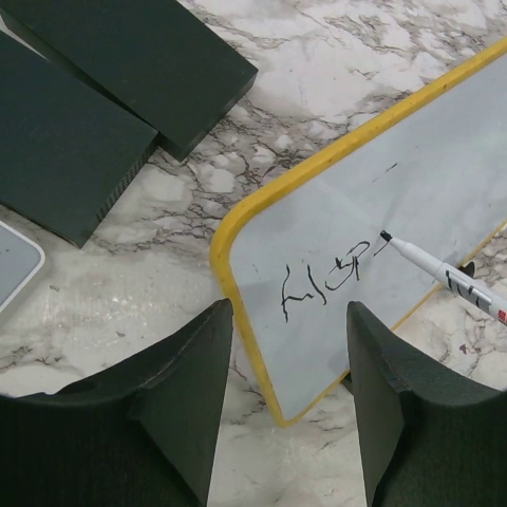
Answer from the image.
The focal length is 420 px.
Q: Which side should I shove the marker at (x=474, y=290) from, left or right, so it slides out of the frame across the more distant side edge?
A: right
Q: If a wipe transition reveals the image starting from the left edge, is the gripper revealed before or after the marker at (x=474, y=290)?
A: before
